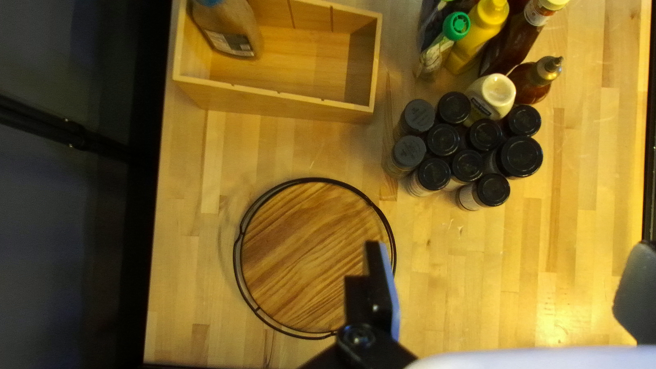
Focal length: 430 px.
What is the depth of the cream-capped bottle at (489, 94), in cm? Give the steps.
True size: about 5.9 cm
Edge pixels: (486, 75), (495, 120)
Size in pixels = sqrt((495 - 486)^2 + (120 - 75)^2) = 46 px
Depth = focal length * true size / size in pixels = 430 * 5.9 / 46 = 55.2 cm
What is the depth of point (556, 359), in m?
0.079
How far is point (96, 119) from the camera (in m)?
0.775
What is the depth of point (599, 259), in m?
0.665
